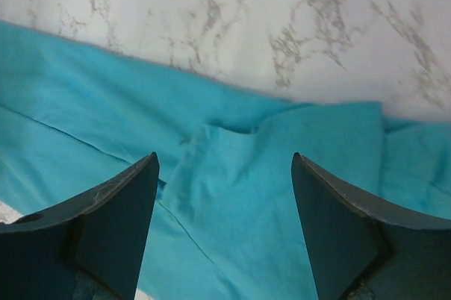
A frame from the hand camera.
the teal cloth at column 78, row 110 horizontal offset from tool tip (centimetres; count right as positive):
-16.1
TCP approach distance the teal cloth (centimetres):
13.7
